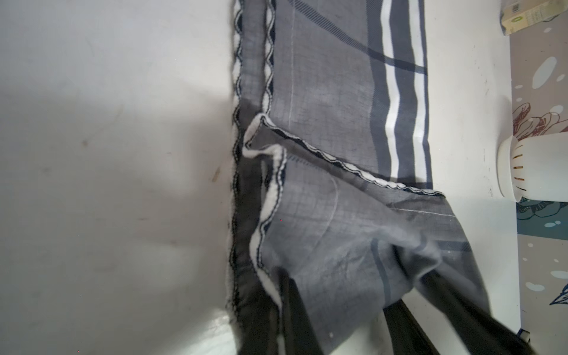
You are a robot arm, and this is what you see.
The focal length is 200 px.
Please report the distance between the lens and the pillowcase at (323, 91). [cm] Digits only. 12.7
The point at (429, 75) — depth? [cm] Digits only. 23.2
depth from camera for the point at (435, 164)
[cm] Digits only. 23.2
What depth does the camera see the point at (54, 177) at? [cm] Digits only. 7.1
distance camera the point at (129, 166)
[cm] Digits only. 8.3
